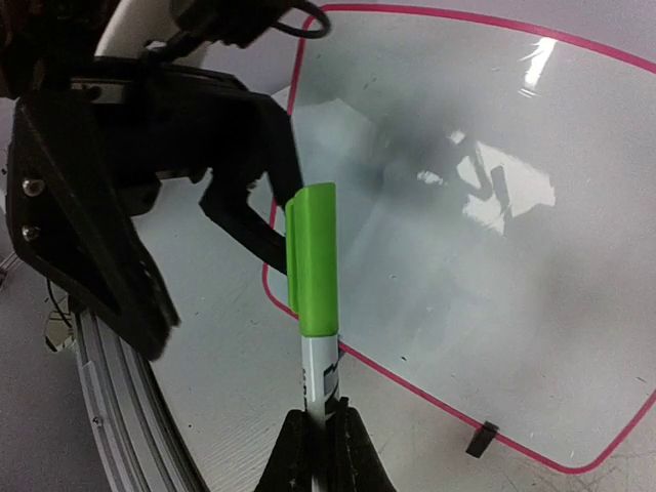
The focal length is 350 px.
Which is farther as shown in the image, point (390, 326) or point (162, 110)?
point (390, 326)

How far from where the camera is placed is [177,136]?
13.6 centimetres

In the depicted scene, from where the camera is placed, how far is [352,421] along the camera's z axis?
3.24 inches

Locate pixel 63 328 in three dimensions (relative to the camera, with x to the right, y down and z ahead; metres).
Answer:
(-0.386, 0.122, 0.423)

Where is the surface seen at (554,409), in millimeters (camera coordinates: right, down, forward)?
(166, 115, 194)

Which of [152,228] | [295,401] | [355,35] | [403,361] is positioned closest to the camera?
[355,35]

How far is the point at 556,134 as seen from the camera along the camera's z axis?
0.550ft

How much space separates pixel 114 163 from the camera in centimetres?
12.2

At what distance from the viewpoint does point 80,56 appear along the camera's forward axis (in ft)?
0.307

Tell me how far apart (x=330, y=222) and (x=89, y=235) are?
0.064 m

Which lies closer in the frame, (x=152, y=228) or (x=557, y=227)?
(x=557, y=227)

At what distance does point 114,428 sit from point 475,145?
0.437 meters

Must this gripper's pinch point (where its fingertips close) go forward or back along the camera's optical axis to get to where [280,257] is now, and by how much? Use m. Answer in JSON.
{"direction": "forward", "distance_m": 0.064}

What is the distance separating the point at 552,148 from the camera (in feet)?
0.561

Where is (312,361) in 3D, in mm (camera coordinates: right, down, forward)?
(-2, 31, 93)

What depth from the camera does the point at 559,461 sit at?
193 millimetres

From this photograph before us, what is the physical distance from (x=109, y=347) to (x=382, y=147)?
1.305 ft

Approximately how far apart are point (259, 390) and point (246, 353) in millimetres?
45

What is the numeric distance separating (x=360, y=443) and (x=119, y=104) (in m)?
0.135

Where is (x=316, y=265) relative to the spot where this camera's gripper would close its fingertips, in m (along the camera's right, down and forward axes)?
(-0.003, -0.046, 0.000)

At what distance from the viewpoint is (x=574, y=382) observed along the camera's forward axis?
0.183 meters

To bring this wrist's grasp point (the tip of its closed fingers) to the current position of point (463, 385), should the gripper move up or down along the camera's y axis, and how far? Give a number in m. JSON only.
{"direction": "down", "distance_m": 0.054}

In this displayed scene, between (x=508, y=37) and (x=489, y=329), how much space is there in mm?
192

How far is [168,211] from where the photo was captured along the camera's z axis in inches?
21.07

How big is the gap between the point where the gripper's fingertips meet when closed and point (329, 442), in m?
0.009

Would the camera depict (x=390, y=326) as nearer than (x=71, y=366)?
Yes

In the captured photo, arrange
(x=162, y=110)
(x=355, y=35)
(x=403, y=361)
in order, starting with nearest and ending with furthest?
(x=162, y=110) → (x=355, y=35) → (x=403, y=361)
